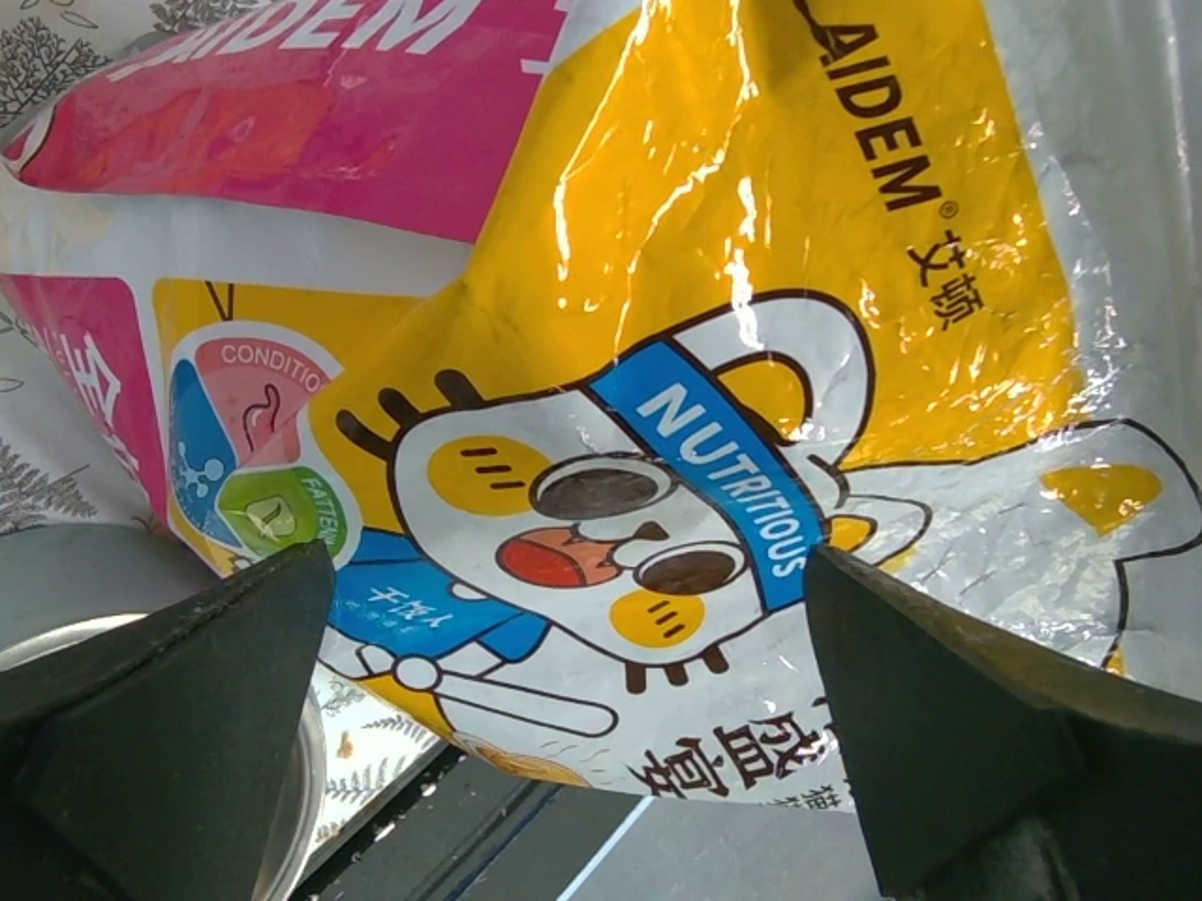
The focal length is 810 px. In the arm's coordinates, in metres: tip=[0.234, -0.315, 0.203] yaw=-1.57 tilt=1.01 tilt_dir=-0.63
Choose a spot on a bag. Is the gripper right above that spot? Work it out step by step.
Bag: at (872, 291)
Going straight down, the gripper lands at: (203, 461)
Error right in the image ~ 0.015 m
Error up in the image ~ 0.047 m
Image right, in the arm's axes = (cos(yaw), sin(yaw)) = (cos(-1.57), sin(-1.57)) = (0.001, -1.000)
Image up, in the arm's axes = (-sin(yaw), cos(yaw)) = (1.000, 0.001)
Move = error right * image right + error up * image up = 0.015 * (0.001, -1.000) + 0.047 * (1.000, 0.001) = (0.047, -0.015) m
Target = tip + move = (0.234, -0.315) + (0.047, -0.015) = (0.281, -0.330) m
Distance to move = sqrt(0.047**2 + (-0.015)**2) = 0.049 m
Lined up (within 0.02 m)? 0.049 >= 0.02, so no
